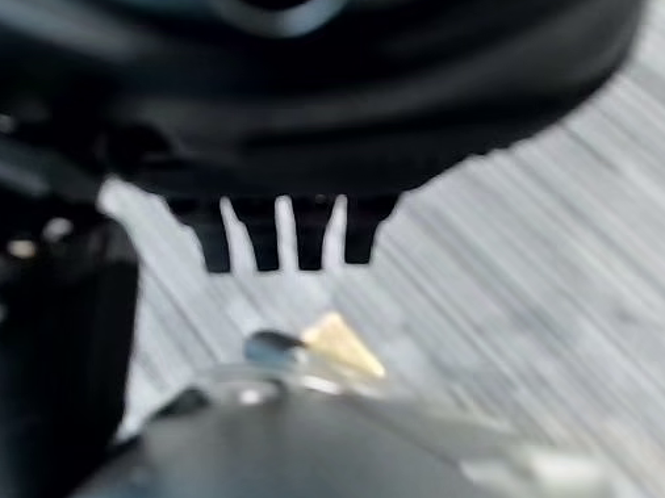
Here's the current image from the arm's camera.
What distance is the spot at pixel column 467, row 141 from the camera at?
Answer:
6.3 cm.
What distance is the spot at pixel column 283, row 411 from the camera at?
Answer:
12.3 cm.
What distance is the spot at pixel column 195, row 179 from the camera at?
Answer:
6.6 cm.
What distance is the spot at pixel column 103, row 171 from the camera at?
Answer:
6.3 cm.
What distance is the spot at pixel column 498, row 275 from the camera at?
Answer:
58.3 cm.
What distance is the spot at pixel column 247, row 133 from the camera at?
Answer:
5.6 cm.
